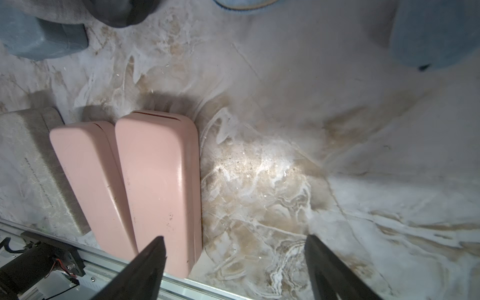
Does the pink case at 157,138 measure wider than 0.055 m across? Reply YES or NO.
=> YES
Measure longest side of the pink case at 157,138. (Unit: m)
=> I'd say 0.16 m.
